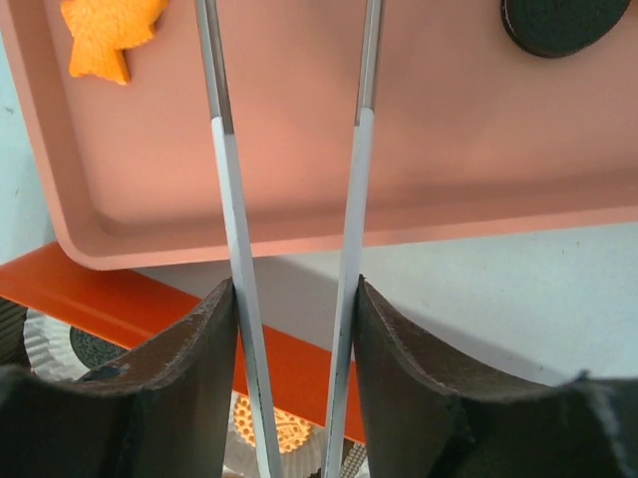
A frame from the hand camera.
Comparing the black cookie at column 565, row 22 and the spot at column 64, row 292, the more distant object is the spot at column 64, row 292.
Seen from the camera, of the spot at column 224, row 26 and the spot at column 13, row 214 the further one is the spot at column 13, row 214.
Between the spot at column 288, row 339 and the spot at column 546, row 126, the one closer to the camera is the spot at column 546, row 126.
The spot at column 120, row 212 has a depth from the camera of 9 in.
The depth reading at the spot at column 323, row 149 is 8 in.
